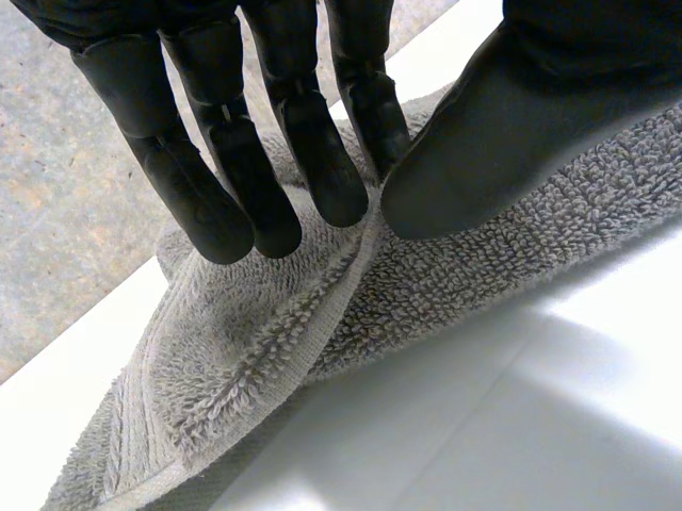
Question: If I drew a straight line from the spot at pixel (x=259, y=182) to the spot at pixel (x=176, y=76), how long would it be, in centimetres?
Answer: 50.5 centimetres.

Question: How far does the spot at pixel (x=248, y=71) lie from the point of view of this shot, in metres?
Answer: 0.591 metres.

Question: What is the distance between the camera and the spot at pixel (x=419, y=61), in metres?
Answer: 0.576 metres.

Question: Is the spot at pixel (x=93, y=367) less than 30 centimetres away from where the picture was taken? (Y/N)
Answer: N.

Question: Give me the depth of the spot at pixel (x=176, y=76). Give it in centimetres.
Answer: 54.7 centimetres.

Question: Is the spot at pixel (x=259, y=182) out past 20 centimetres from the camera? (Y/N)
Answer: N.

